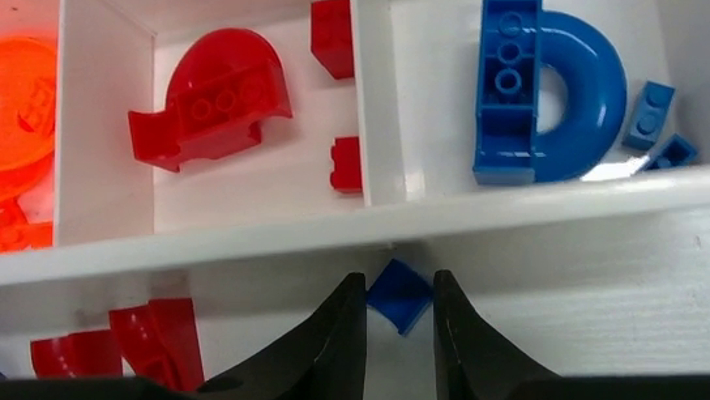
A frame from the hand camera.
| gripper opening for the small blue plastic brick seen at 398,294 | 1.6 centimeters. |
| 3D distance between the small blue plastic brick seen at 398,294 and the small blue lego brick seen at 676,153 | 8.5 centimeters. |
